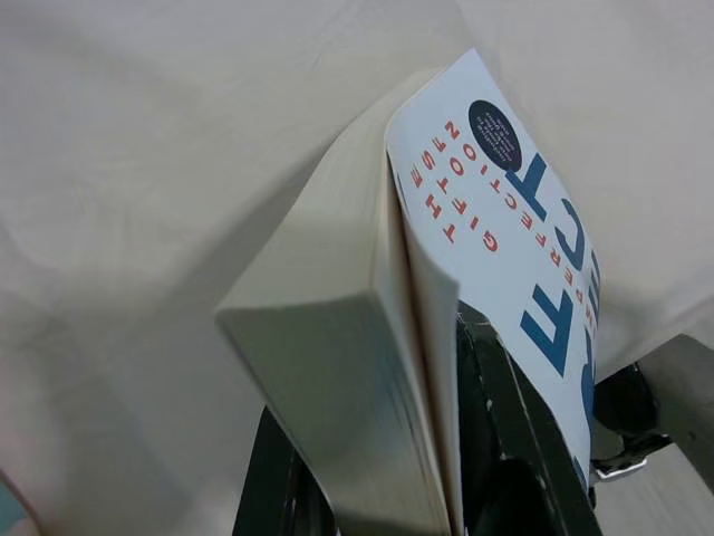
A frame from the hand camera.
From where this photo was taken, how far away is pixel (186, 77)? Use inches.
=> 9.0 inches
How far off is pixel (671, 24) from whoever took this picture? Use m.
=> 0.235 metres
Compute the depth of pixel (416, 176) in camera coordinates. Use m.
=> 0.134 metres
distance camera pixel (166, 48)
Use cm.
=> 22.9 centimetres
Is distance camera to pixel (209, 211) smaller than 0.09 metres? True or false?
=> False
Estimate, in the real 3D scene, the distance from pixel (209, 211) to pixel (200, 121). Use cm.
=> 4.7 centimetres
